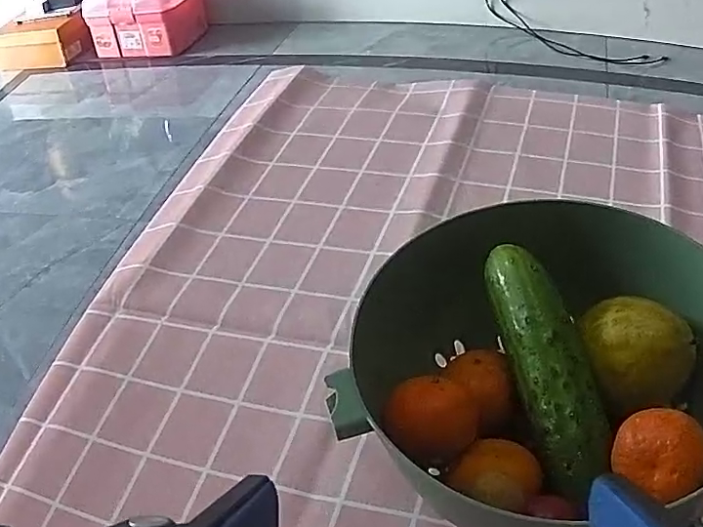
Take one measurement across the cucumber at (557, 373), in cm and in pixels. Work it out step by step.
Real span ≈ 3.6 cm
Opposite edges: (517, 387), (589, 363)
Apparent span = √((589 − 517)² + (387 − 363)²) = 76 px
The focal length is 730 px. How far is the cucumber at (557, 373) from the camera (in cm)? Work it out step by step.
Distance = focal length × real span ÷ apparent span = 730 × 3.6 ÷ 76 = 34.6 cm
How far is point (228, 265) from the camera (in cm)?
49.2
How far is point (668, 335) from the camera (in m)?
0.35
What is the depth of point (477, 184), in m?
0.55
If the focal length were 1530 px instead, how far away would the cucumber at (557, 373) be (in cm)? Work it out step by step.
Distance = focal length × real span ÷ apparent span = 1530 × 3.6 ÷ 76 = 72.5 cm
